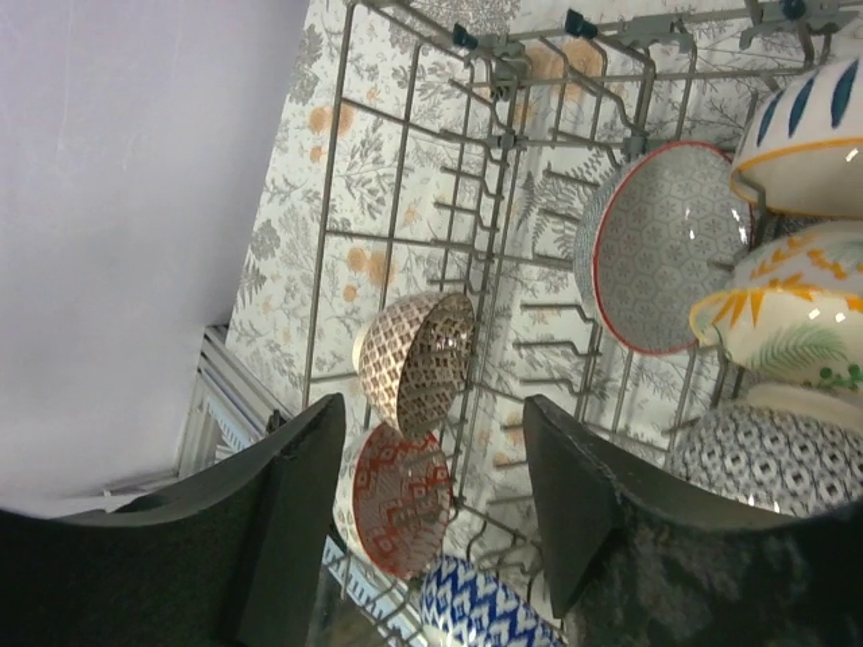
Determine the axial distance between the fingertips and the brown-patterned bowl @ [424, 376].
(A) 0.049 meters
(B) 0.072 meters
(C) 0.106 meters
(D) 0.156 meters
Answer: (D) 0.156 meters
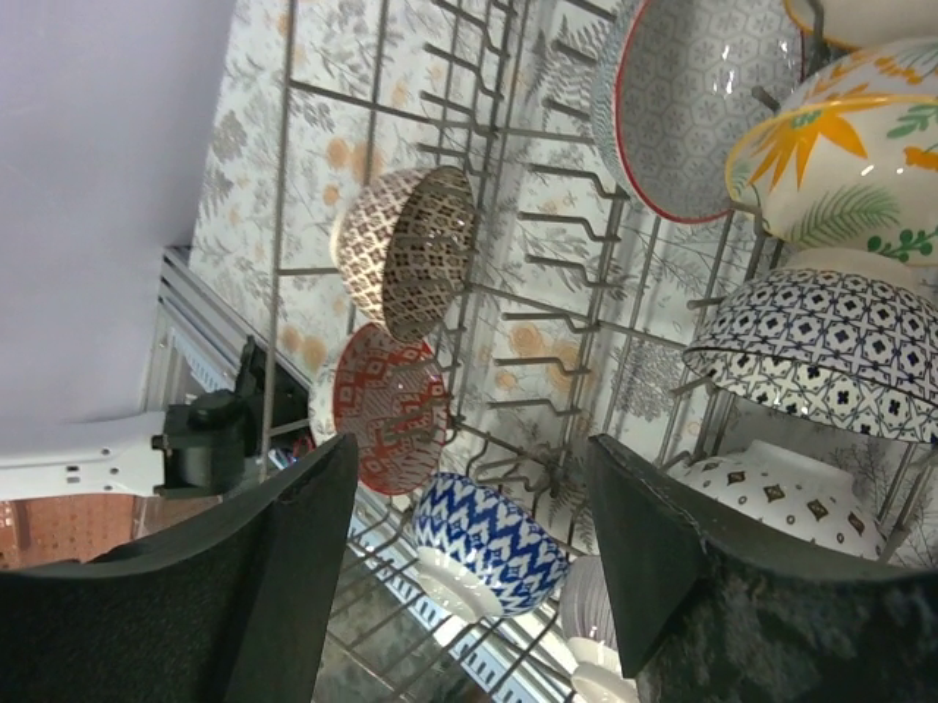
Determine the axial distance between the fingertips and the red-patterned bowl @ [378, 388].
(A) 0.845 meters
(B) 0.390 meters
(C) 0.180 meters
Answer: (C) 0.180 meters
